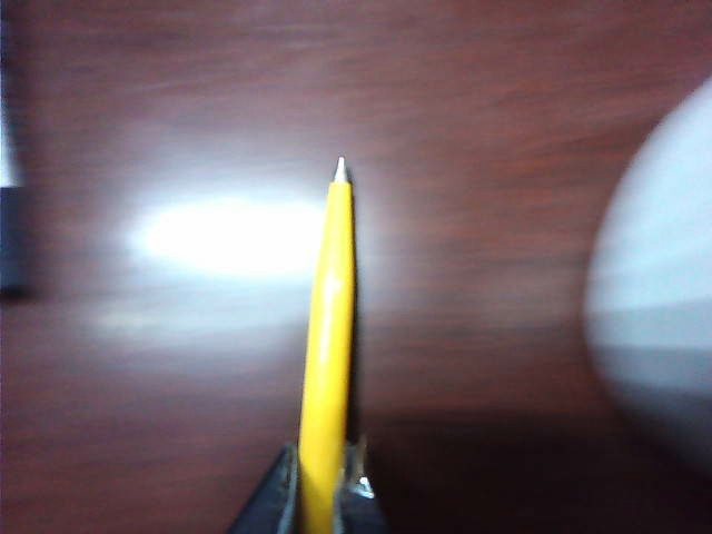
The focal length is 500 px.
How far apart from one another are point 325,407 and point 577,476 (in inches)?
2.12

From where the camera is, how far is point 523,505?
10.3 cm

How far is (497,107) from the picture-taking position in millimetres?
114

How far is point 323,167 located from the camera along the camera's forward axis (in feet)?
0.374

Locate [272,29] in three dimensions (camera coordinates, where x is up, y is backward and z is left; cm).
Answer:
(5.5, -11.9, 2.1)

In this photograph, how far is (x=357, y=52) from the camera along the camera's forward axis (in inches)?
4.63

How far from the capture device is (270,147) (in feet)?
0.378

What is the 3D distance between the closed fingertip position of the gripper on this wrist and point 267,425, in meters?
0.017

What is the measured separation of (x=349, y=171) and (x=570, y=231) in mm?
50

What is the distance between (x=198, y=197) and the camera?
114 mm

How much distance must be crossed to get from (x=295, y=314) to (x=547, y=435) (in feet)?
0.191

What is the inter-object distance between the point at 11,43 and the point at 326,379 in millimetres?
111

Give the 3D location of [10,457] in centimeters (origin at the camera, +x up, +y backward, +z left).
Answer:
(-4.2, -10.9, 7.6)

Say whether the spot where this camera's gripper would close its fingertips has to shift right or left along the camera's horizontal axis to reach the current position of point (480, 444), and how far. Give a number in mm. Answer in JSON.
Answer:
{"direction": "right", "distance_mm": 33}

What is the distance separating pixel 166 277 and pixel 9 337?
0.037 meters

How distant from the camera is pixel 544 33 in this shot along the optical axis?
11.7cm

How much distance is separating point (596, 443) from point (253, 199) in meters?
0.089

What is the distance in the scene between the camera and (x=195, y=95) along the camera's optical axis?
0.386 ft

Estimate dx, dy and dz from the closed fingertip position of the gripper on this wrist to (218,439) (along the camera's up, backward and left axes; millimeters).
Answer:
(0, -12, 22)

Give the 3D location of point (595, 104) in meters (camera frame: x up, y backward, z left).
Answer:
(0.036, -0.114, -0.052)

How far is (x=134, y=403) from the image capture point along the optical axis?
0.109 meters
